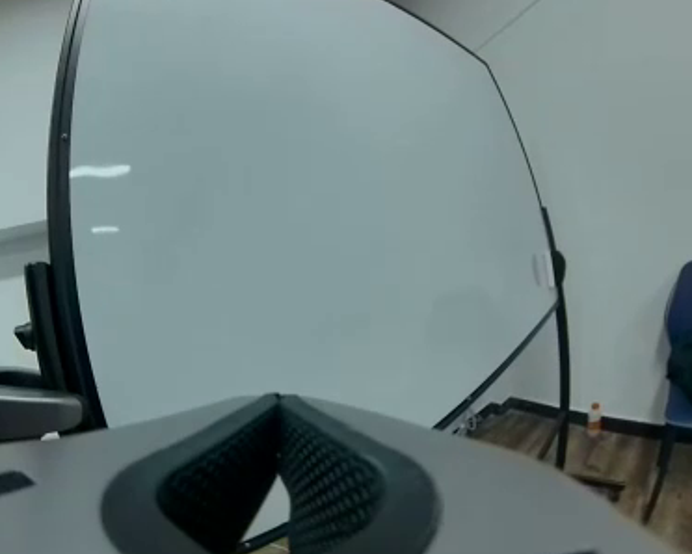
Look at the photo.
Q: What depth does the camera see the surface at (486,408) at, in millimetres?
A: That's 1600 mm.
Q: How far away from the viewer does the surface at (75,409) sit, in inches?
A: Around 5.3 in.
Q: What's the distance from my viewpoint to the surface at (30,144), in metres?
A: Close to 0.537 m.
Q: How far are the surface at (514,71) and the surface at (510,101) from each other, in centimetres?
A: Close to 16.1 cm.
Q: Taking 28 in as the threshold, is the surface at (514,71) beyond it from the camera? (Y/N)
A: Y
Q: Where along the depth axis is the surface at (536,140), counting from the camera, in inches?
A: It's 49.5 in away.
